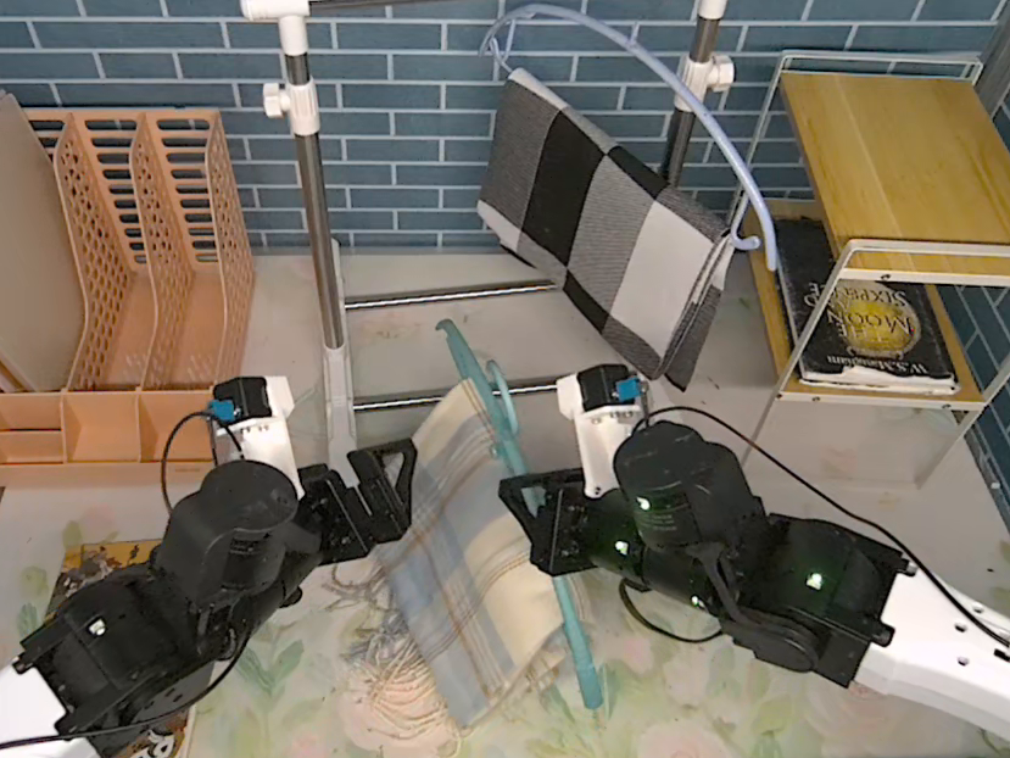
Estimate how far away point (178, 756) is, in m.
0.806
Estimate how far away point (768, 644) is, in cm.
51.3
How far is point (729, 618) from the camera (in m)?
0.529
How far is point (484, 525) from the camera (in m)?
0.798
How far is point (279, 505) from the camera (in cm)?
51.9
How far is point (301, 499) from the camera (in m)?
0.622
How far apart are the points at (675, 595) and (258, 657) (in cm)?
47.6
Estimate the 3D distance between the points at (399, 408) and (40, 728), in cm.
61.3
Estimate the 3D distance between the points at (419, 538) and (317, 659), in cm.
15.5
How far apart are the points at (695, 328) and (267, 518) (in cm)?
55.7
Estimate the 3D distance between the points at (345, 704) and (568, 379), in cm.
41.8
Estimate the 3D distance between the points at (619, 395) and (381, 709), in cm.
42.0
